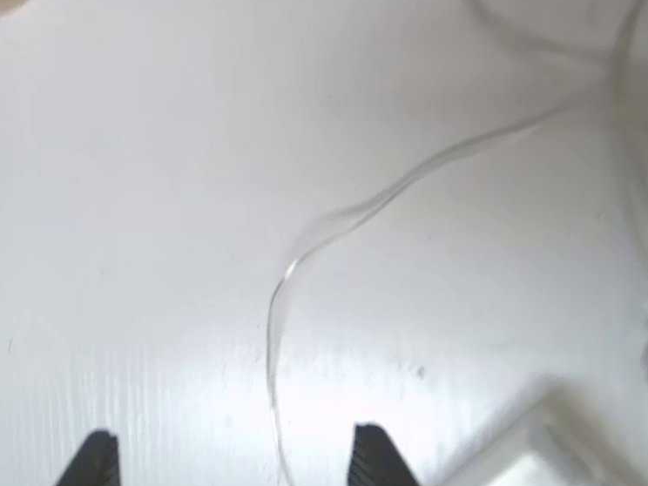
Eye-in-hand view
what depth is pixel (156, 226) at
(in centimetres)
approx. 21.4 cm
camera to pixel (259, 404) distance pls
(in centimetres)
approx. 21.1 cm
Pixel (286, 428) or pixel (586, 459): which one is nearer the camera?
pixel (586, 459)
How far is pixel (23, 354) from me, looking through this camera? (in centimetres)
approx. 24.7 cm
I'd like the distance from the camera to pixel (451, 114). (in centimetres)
approx. 17.4 cm
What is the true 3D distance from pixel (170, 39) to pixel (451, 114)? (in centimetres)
approx. 10.0 cm
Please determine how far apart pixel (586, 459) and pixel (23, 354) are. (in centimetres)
approx. 20.8 cm
